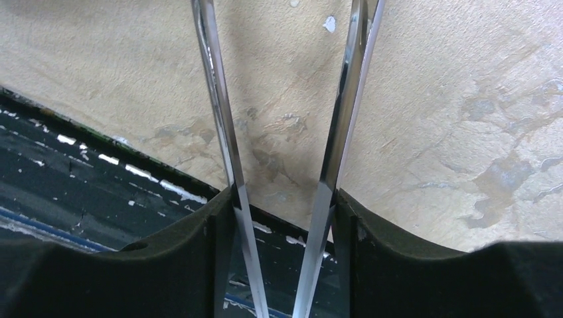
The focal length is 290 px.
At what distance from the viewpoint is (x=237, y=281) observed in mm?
180

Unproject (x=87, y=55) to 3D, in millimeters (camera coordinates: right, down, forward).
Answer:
(-86, -46, 121)

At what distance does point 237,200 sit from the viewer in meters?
0.14

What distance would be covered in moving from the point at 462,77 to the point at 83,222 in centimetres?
20.7

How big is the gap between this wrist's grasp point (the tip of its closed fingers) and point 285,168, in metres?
0.01

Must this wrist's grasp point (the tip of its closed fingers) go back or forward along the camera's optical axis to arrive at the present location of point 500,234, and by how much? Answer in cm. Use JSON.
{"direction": "forward", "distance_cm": 2.0}

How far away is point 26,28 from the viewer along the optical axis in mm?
116

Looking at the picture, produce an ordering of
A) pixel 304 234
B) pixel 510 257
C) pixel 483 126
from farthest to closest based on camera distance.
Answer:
pixel 304 234 > pixel 483 126 > pixel 510 257

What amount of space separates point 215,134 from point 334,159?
5.9 centimetres

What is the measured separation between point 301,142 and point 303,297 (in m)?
0.10

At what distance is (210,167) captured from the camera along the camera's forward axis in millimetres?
147

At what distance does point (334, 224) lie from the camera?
140 millimetres

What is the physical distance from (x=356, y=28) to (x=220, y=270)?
110mm

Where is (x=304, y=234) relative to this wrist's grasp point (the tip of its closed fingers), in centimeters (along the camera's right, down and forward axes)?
(1.2, 2.6, 1.8)

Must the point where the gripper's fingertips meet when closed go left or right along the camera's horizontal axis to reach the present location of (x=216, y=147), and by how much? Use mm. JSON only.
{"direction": "left", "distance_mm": 34}

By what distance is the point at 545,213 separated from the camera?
16.2 cm

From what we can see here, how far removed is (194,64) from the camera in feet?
0.41

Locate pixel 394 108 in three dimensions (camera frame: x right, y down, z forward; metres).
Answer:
(0.050, -0.025, 0.133)

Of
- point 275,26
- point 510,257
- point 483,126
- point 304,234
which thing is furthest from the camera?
point 304,234

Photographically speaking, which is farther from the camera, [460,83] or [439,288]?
[460,83]

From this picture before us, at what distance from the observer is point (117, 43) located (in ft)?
0.39

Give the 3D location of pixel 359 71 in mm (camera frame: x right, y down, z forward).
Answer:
(31, -39, 123)

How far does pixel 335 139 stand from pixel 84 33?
0.382 feet

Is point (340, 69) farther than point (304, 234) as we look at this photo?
No

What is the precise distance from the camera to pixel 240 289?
183 mm

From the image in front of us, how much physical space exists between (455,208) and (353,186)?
0.201ft

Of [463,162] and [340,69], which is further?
[463,162]
